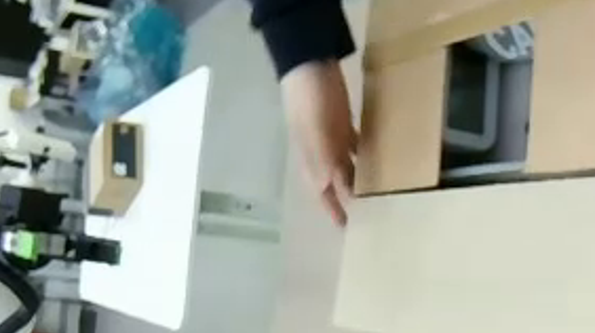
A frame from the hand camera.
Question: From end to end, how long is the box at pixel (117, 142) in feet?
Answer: I'd guess 0.9 feet.

